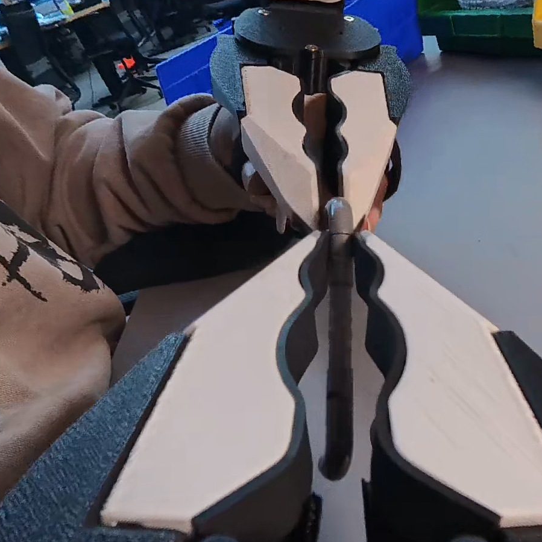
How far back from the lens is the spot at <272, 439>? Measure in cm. That's 7 cm.
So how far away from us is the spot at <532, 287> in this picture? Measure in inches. The spot at <532, 287> sits about 9 in away.
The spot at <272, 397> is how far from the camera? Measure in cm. Estimated at 8 cm.
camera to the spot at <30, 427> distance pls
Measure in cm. Looks like 24 cm.
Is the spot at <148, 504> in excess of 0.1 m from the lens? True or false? False.
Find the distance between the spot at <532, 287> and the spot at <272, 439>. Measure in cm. Around 21 cm, point to point.
